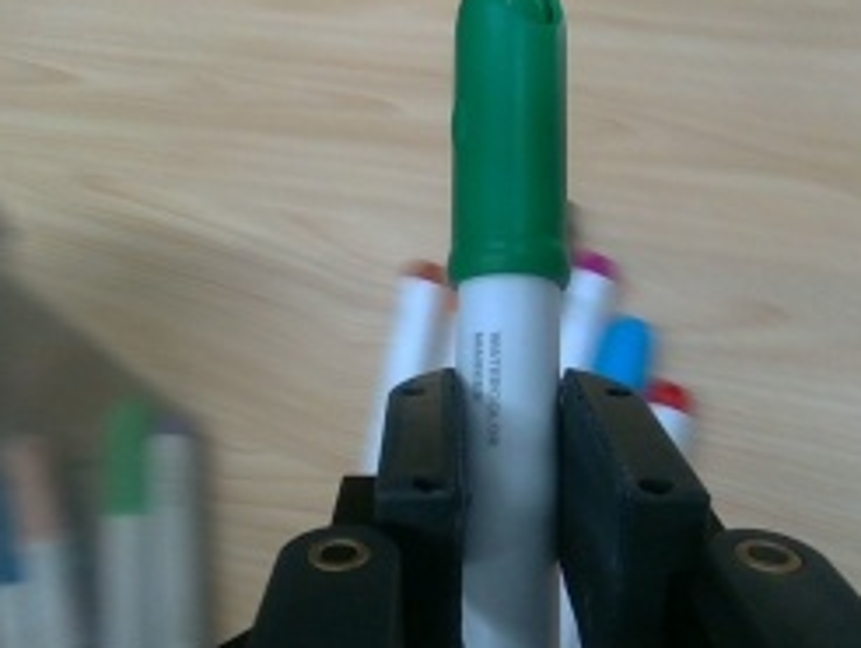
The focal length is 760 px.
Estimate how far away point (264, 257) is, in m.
0.310
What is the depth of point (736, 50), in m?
0.282
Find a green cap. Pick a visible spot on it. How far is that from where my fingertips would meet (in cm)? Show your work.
Where the fingertips would meet: at (492, 446), depth ≈ 11.2 cm
Green cap: at (509, 29), depth ≈ 10.6 cm
Forward = object depth - fingertip depth = 10.6 - 11.2 = -0.6 cm
Right of the fingertips ≈ 0.2 cm
Down from the fingertips ≈ -5.9 cm
Distance = √(forward² + right² + down²) = √((-0.6)² + 0.2² + (-5.9)²) = 5.9 cm
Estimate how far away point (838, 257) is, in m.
0.246
